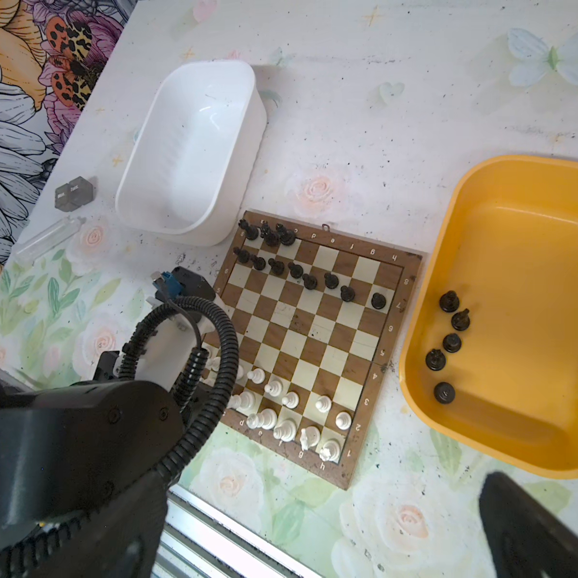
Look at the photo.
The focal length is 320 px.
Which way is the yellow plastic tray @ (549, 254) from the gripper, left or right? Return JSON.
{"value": "right"}
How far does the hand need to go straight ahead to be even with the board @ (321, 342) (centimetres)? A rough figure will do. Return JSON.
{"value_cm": 24}
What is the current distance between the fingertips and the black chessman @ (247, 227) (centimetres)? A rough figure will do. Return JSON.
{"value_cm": 35}
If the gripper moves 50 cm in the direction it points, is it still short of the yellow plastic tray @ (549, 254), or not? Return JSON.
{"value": false}
